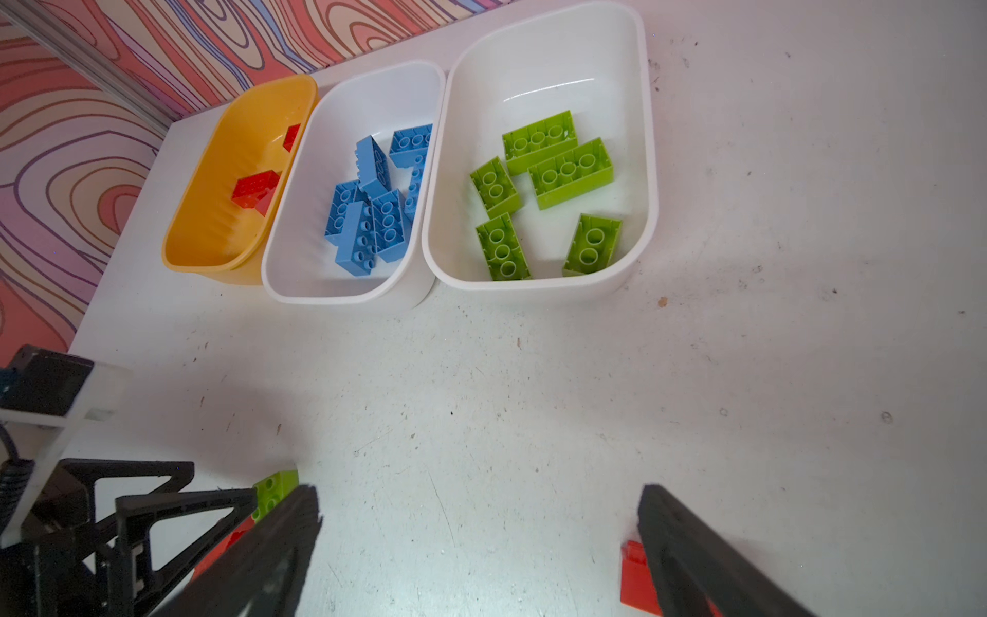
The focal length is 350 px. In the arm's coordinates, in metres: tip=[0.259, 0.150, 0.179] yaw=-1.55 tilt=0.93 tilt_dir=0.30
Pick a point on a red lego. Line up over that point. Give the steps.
Red lego: pixel (639, 594)
Going straight down, the gripper lands at: (556, 481)
Error right in the image: about 0.042 m
Error up in the image: about -0.049 m
Image right, in the arm's axes = (cos(yaw), sin(yaw)) = (cos(-1.55), sin(-1.55)) = (0.021, -1.000)
Image up, in the arm's axes = (-sin(yaw), cos(yaw)) = (1.000, 0.021)
Move = error right * image right + error up * image up = 0.042 * (0.021, -1.000) + (-0.049) * (1.000, 0.021) = (-0.048, -0.043) m
Target = tip + move = (0.259, 0.150) + (-0.048, -0.043) = (0.211, 0.107) m
Distance to move = sqrt((-0.048)^2 + (-0.043)^2) = 0.064 m
Lined up before moving (within 0.02 m)? 0.064 >= 0.02, so no
